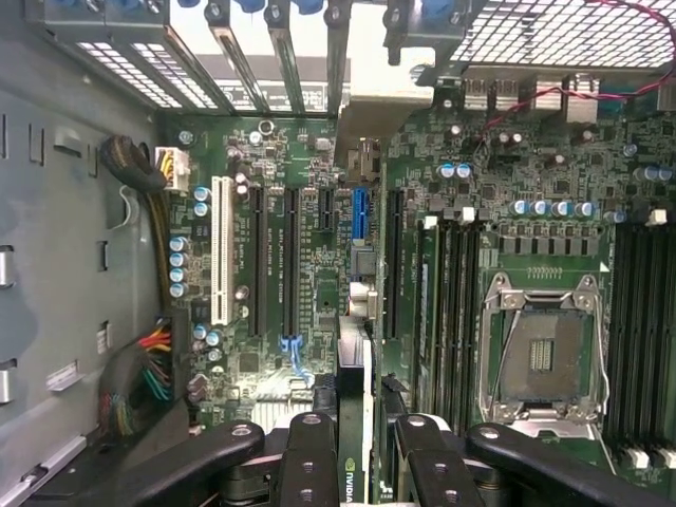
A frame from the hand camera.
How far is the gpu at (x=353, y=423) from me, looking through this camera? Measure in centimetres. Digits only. 12.7
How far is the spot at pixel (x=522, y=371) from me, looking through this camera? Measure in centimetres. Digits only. 25.9
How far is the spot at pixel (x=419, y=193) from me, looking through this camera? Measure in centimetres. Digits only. 25.3
